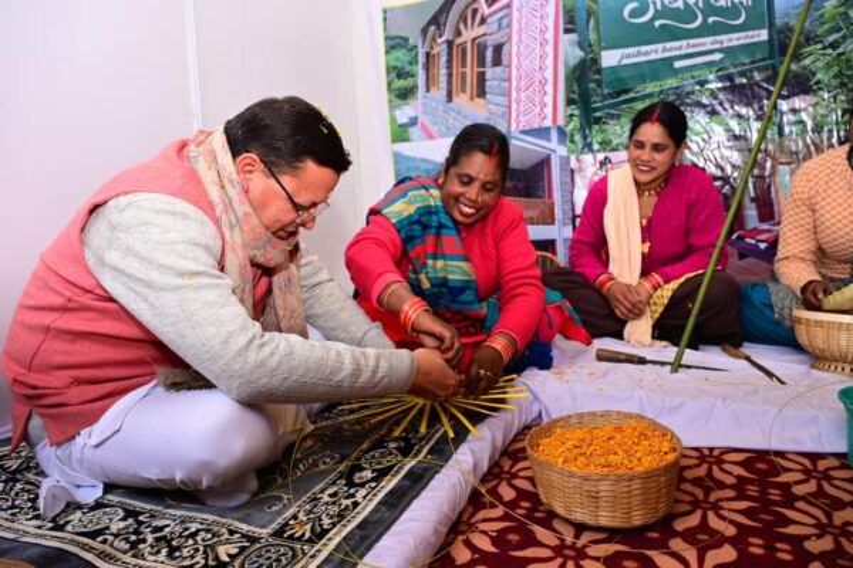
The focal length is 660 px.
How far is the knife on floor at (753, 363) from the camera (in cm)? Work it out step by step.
Edges: (721, 345), (786, 383)
Real span: about 33.1 cm
Span in pixels = sqrt((786 - 721)^2 + (383 - 345)^2) = 75 px
Distance from the camera = focal length * real span / span in pixels = 660 * 33.1 / 75 = 291.3 cm
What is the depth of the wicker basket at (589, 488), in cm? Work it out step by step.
Edges: (526, 454), (681, 454)
Real span: about 37.9 cm
Span in pixels = 681 - 526 = 155 px
Distance from the camera = focal length * real span / span in pixels = 660 * 37.9 / 155 = 161.4 cm
